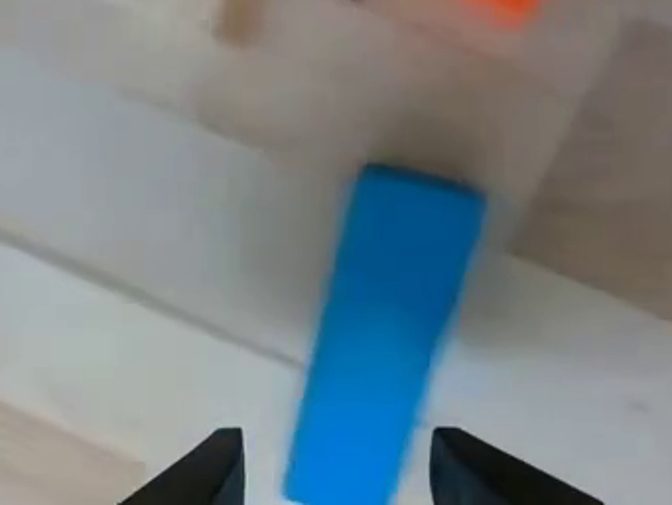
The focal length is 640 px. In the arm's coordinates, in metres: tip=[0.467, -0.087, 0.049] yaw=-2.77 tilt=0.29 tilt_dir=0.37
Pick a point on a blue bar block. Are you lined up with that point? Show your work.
Blue bar block: pixel (377, 344)
Where the gripper would land: (361, 402)
Error right in the image ≈ 0.003 m
Error up in the image ≈ 0.013 m
Image right, in the arm's axes = (cos(yaw), sin(yaw)) = (cos(-2.77), sin(-2.77)) = (-0.932, -0.363)
Image up, in the arm's axes = (-sin(yaw), cos(yaw)) = (0.363, -0.932)
Move = error right · image right + error up · image up = 0.003 · (-0.932, -0.363) + 0.013 · (0.363, -0.932) = (0.002, -0.013) m
Goal = tip + move = (0.467, -0.087) + (0.002, -0.013) = (0.469, -0.100) m
Distance to move = √(0.002² + (-0.013)²) = 0.013 m
Lined up (within 0.02 m)? 0.013 < 0.02, so yes
